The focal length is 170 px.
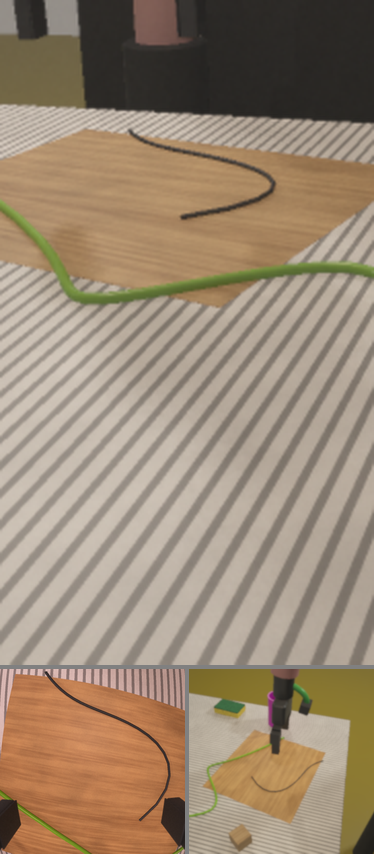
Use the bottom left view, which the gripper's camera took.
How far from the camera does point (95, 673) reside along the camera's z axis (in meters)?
0.178

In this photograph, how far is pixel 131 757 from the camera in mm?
197

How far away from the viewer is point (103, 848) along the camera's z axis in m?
0.219

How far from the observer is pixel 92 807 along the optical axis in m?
0.206

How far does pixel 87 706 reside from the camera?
7.13 inches

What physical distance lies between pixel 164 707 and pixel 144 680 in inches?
1.62

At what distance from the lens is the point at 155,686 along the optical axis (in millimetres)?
183

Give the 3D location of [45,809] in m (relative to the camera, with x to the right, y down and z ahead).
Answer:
(-0.062, 0.063, 0.204)

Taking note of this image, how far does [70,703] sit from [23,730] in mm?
64

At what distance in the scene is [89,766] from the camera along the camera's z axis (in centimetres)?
19.7

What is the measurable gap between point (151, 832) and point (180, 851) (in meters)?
0.077

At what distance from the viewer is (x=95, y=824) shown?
211mm

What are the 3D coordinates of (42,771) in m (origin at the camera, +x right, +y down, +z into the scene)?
(-0.060, 0.011, 0.195)

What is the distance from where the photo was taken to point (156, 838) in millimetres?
222

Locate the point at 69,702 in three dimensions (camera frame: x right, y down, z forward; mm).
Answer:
(-27, -68, 182)
